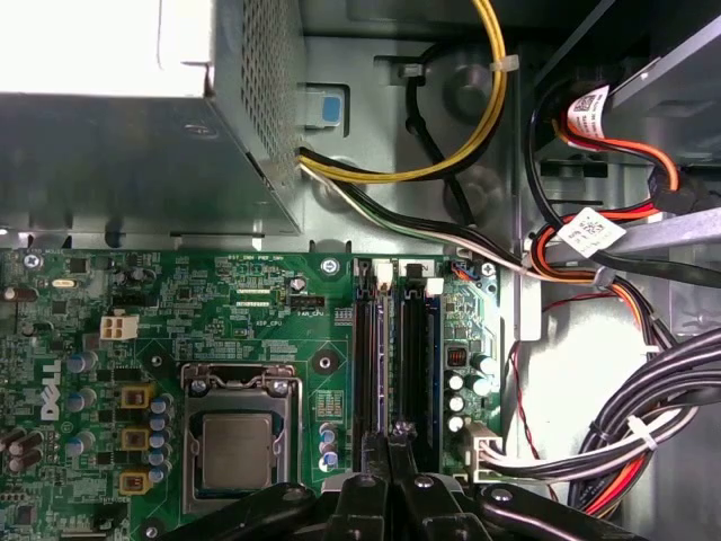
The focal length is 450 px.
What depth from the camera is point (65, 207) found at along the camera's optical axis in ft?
0.488

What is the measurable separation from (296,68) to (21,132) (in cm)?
12.3

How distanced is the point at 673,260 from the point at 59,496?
0.856 feet

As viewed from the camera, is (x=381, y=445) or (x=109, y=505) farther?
(x=109, y=505)

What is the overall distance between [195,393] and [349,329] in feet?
0.241

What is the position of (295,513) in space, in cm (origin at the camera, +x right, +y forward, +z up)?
(-1.3, 9.0, -4.8)

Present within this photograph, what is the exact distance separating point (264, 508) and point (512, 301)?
0.526ft

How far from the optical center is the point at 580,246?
0.145 m

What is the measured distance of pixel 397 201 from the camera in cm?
21.6

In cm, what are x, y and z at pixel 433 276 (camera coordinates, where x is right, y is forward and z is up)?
(3.3, 20.1, 0.0)

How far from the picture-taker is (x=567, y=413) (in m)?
0.220

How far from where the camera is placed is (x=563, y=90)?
0.157 m

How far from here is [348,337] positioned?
0.666 feet

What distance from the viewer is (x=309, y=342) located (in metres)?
0.202

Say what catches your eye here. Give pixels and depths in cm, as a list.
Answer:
- green motherboard [258, 303]: 20.2 cm
- processor [236, 449]: 19.3 cm

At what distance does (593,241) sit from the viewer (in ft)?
0.452

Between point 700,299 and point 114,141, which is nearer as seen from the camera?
point 114,141

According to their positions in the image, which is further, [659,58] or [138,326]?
[138,326]
